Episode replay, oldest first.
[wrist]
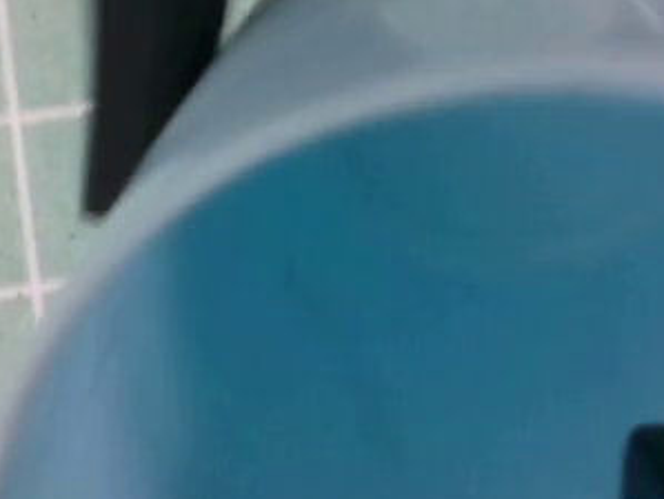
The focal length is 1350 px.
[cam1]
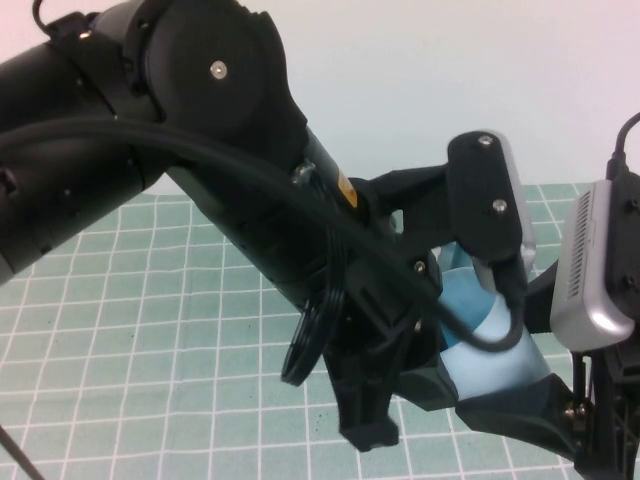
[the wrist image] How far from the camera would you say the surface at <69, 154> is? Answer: 37 centimeters
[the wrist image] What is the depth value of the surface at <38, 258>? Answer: 36 centimeters
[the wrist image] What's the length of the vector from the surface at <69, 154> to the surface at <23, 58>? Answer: 3 centimeters
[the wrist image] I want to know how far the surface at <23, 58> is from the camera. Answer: 37 centimeters
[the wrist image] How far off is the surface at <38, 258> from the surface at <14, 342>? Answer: 2 centimeters
